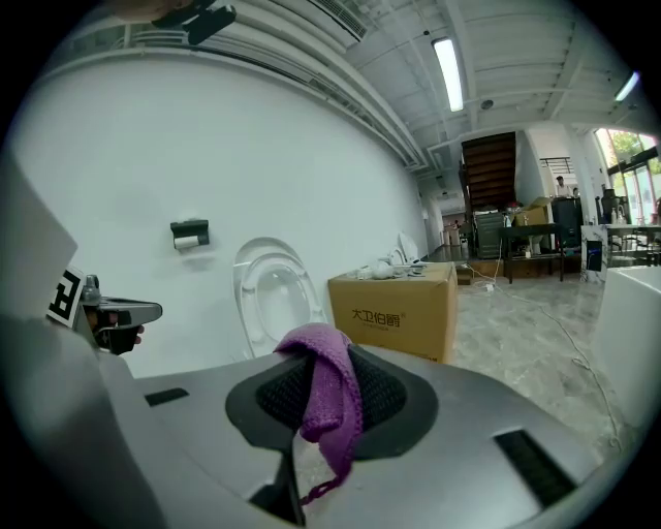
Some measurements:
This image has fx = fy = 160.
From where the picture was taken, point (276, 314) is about 65.7 cm away.
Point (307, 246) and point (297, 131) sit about 99.0 cm from each other.
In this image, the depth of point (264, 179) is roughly 87.4 cm.
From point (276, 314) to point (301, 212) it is 72.7 cm.
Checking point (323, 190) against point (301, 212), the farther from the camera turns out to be point (323, 190).
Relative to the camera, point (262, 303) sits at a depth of 62.6 cm.
